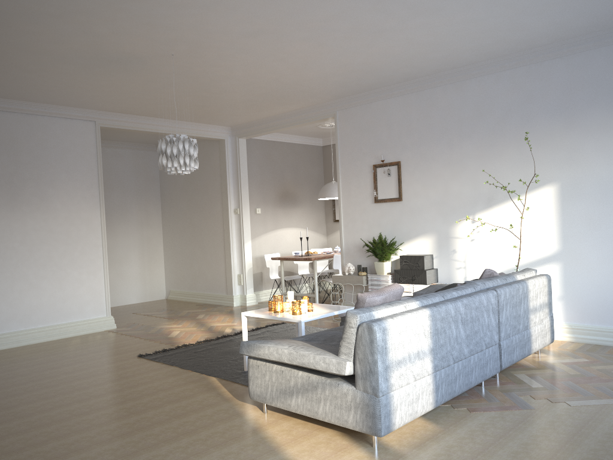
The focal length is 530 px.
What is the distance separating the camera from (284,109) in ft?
23.5

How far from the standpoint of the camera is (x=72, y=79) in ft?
17.5

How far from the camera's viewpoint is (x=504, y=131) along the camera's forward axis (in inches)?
211

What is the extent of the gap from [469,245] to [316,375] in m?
3.19

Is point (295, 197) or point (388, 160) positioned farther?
point (295, 197)

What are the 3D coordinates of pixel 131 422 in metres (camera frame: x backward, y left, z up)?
(-3.43, 1.13, -1.19)

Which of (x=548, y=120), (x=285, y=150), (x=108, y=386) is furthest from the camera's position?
(x=285, y=150)

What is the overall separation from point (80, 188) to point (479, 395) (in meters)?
5.27

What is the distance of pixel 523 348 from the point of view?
4101 mm

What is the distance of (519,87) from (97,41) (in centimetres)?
392

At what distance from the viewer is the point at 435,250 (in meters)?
5.98

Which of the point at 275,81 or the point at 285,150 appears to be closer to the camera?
the point at 275,81

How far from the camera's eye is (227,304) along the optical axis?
27.5 ft

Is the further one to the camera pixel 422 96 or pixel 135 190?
pixel 135 190

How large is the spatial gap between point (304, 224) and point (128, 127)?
3579mm

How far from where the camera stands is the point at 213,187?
854cm

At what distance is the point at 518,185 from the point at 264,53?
280 centimetres

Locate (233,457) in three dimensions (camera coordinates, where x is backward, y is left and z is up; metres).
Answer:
(-2.84, 0.39, -1.17)

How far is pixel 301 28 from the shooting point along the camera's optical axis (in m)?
4.24

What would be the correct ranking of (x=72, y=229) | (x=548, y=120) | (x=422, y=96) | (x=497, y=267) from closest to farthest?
(x=548, y=120)
(x=497, y=267)
(x=422, y=96)
(x=72, y=229)

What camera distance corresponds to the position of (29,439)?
3.23 meters

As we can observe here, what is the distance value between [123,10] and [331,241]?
6.58 metres

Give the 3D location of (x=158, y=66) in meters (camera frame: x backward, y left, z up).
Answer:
(-5.02, 1.40, 1.63)
